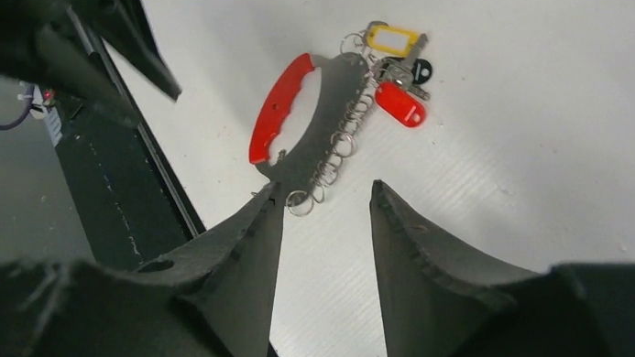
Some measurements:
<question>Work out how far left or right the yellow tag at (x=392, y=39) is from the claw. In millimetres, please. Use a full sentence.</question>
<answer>Laterally, the yellow tag at (x=392, y=39) lies away from the gripper tips by 56 millimetres to the right.</answer>
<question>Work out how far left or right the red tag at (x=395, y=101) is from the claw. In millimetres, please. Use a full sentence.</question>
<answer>Laterally, the red tag at (x=395, y=101) lies away from the gripper tips by 56 millimetres to the right.</answer>
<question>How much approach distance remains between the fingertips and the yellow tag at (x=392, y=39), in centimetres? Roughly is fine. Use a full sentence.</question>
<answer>The along-axis distance from the fingertips to the yellow tag at (x=392, y=39) works out to 21 centimetres.</answer>
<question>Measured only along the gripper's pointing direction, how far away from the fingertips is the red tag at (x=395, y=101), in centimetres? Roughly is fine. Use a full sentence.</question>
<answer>Counting only the direction the gripper points, the red tag at (x=395, y=101) is ahead of the jaw tips by 15 centimetres.</answer>
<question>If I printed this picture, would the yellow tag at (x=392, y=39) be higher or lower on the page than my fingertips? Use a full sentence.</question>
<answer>In the picture, the yellow tag at (x=392, y=39) appears higher than the fingertips.</answer>
